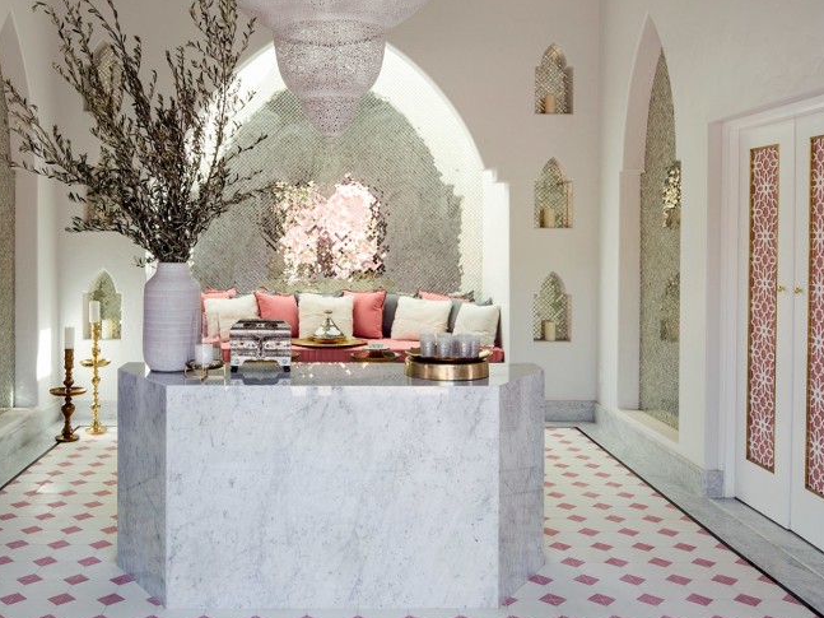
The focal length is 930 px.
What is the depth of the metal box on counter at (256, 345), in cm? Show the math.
Edges: (230, 345), (291, 345)
Physical span ≈ 26.0 cm
Apparent span = 291 − 230 = 61 px
Distance = focal length × physical span ÷ apparent span = 930 × 26.0 ÷ 61 = 396.4 cm
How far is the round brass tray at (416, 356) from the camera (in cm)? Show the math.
Edges: (404, 354), (502, 354)
Physical span ≈ 40.1 cm
Apparent span = 502 − 404 = 98 px
Distance = focal length × physical span ÷ apparent span = 930 × 40.1 ÷ 98 = 380.5 cm
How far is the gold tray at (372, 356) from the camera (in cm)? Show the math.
Edges: (349, 355), (400, 355)
Physical span ≈ 36.0 cm
Apparent span = 400 − 349 = 51 px
Distance = focal length × physical span ÷ apparent span = 930 × 36.0 ÷ 51 = 656.5 cm
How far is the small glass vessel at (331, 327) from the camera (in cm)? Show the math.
Edges: (329, 310), (329, 344)
Physical span ≈ 26.9 cm
Apparent span = 344 − 310 = 34 px
Distance = focal length × physical span ÷ apparent span = 930 × 26.9 ÷ 34 = 735.8 cm
